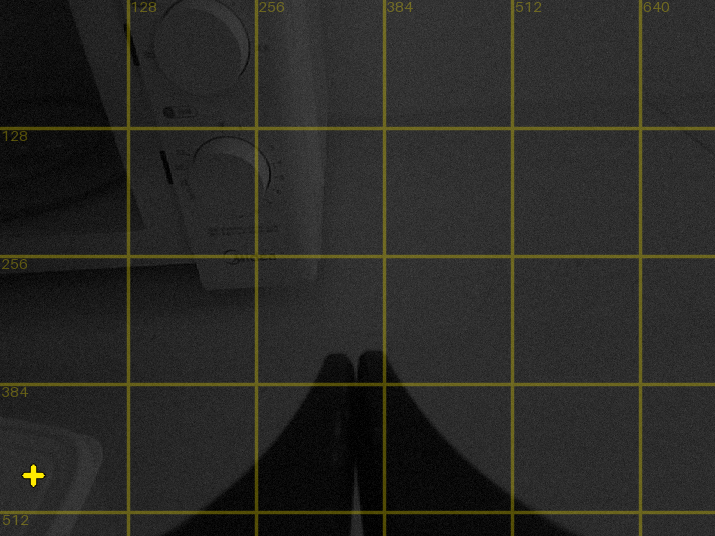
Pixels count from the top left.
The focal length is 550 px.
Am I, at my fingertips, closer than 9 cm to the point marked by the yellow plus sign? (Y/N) N
